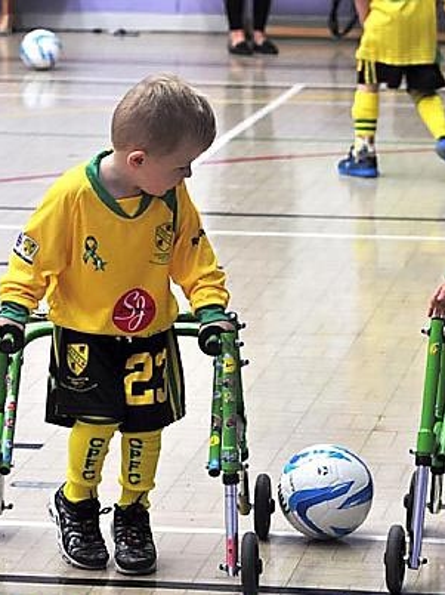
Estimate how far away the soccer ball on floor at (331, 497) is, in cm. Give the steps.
Edges: (277, 491), (373, 491)
Physical span ≈ 24.6 cm
Apparent span = 373 - 277 = 96 px
Focal length ≈ 2980 px
Depth = focal length * physical span / apparent span = 2980 * 24.6 / 96 = 763.6 cm
